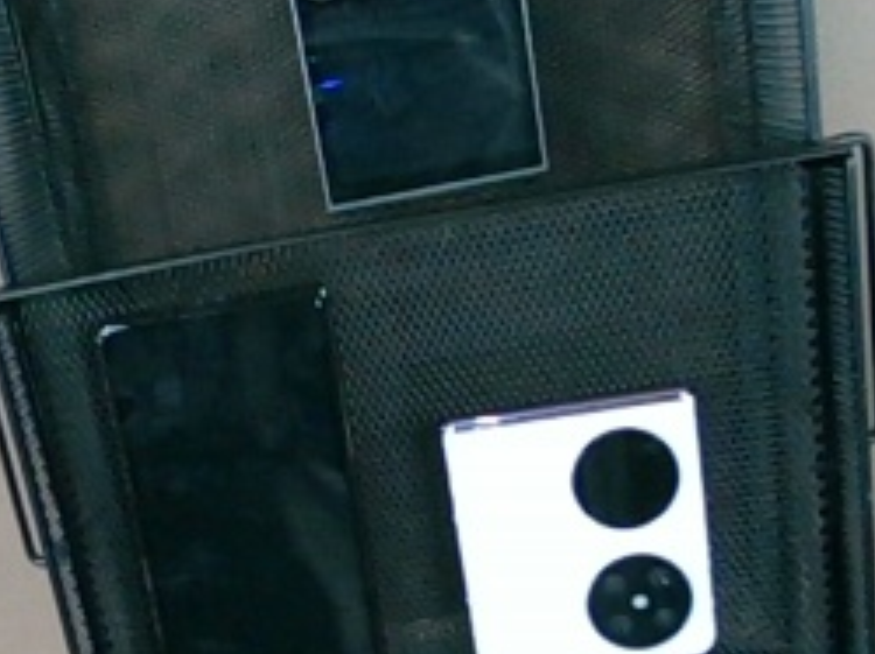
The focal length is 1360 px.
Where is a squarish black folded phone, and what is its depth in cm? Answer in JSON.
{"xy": [418, 57], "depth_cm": 42.6}
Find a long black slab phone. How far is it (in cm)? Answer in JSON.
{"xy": [243, 536], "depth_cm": 43.8}
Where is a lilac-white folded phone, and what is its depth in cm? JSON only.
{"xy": [579, 536], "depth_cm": 41.1}
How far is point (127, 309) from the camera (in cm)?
42.6
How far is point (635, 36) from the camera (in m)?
0.494
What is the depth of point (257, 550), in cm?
44.0
